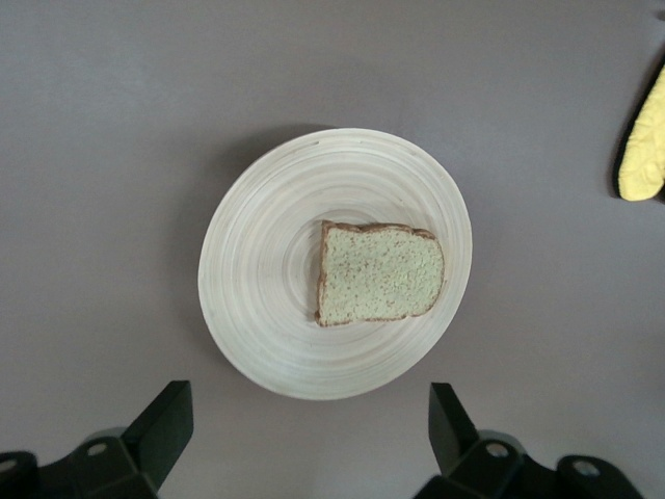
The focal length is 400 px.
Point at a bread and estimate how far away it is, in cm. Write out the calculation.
Position in the image: (381, 269)
Endpoints: (320, 273), (442, 278)
Span in the image = sqrt((442 - 320)^2 + (278 - 273)^2) = 122 px
Physical span ≈ 14.3 cm
Distance from the camera = focal length * physical span / span in the image = 400 * 14.3 / 122 = 46.9 cm
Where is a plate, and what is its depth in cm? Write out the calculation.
Position in the image: (351, 176)
Endpoints: (200, 264), (470, 264)
Span in the image = 470 - 200 = 270 px
Physical span ≈ 30.1 cm
Distance from the camera = focal length * physical span / span in the image = 400 * 30.1 / 270 = 44.6 cm
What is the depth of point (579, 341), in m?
0.640
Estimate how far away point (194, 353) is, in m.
0.445
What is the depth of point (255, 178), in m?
0.372
